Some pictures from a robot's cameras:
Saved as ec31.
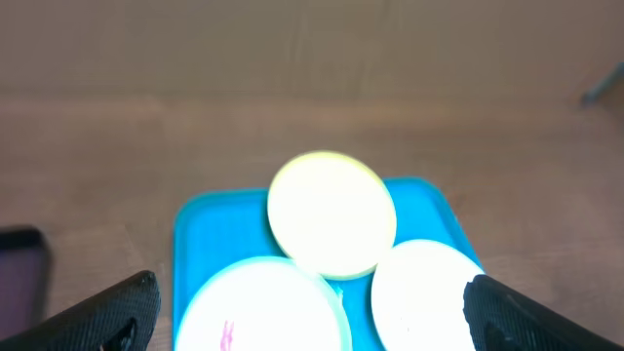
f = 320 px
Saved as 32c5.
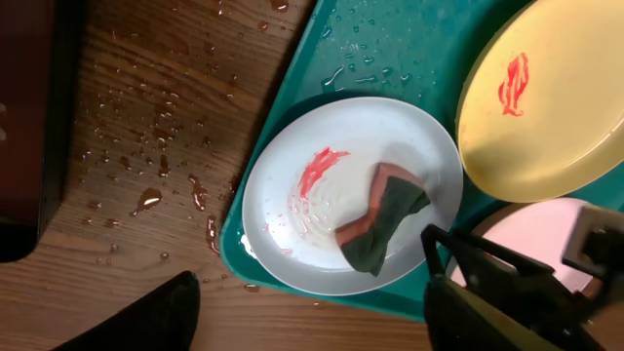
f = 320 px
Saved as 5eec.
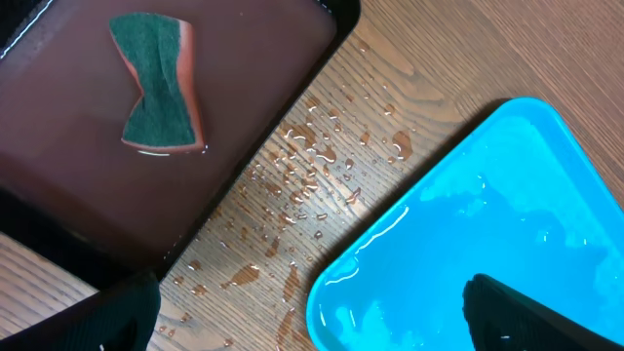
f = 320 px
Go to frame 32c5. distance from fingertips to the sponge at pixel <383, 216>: 6.9in.
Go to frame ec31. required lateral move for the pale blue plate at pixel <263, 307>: Left.
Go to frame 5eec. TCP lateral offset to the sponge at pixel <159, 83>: Left 4.1in.
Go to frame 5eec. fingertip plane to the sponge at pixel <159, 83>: 5.9in.
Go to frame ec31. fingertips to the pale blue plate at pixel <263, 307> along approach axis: 7.7in.
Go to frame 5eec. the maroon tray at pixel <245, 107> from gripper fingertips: 7.4in.
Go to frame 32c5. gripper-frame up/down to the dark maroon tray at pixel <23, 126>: Up 0.4in.
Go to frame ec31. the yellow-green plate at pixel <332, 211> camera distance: 18.5in.
